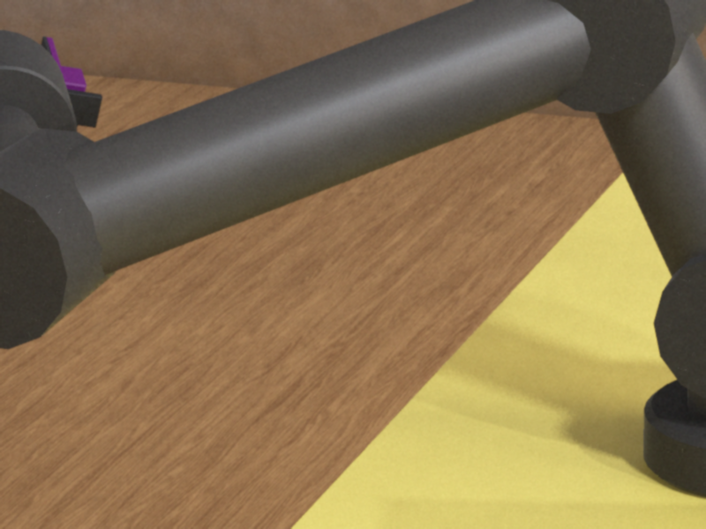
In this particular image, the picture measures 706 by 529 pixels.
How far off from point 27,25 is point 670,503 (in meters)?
3.94

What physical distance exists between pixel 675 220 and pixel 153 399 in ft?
7.92

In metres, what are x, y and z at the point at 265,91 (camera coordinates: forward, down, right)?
(1.491, -0.089, -0.045)

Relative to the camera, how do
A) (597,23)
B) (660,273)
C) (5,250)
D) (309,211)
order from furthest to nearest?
(309,211), (660,273), (597,23), (5,250)

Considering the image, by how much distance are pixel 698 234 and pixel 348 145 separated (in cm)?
20.7

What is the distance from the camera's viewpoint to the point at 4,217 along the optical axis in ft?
4.65

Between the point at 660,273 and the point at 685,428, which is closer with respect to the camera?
the point at 685,428

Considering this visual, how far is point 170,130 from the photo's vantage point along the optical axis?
147.4 cm

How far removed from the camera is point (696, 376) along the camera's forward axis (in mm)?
1576

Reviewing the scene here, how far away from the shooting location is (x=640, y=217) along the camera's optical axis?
2033mm

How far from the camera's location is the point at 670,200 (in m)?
1.56

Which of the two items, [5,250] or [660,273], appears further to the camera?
[660,273]

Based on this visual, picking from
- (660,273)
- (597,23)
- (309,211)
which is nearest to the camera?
(597,23)

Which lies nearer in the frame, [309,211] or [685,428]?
[685,428]

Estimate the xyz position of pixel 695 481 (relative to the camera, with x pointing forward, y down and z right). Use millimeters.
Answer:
(1589, 120, 189)

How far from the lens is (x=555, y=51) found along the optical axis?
5.005 feet

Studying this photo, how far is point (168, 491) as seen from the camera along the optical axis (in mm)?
3648

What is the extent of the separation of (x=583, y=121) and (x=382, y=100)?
361.1 centimetres

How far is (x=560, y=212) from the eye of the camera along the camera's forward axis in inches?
182.04

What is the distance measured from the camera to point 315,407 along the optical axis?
12.773ft

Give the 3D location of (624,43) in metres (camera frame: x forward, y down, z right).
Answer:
(1.526, -0.117, 0.143)

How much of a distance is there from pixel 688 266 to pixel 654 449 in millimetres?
116

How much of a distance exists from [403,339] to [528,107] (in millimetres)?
2587
